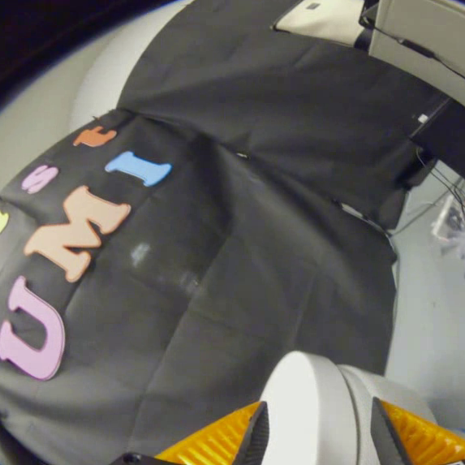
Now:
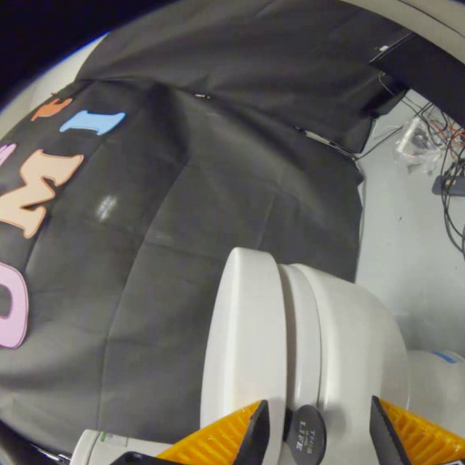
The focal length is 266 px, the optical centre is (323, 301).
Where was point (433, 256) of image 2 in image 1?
[464, 342]
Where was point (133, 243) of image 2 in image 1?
[176, 308]
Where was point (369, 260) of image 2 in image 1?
[401, 345]
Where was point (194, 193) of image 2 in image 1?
[238, 266]
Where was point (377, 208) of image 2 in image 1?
[411, 292]
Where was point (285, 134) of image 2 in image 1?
[323, 207]
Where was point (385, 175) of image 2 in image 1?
[418, 257]
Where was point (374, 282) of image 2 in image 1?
[407, 365]
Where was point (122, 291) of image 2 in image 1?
[163, 354]
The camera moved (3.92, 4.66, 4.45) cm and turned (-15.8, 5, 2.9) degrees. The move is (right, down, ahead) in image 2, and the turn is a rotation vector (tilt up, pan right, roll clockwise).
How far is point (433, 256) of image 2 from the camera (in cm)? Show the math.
In image 1: (464, 342)
Lens distortion: too large to triangulate
Estimated depth ≈ 53.3 cm
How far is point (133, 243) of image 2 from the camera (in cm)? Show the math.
In image 1: (176, 308)
Lens distortion: too large to triangulate
Estimated depth ≈ 53.6 cm
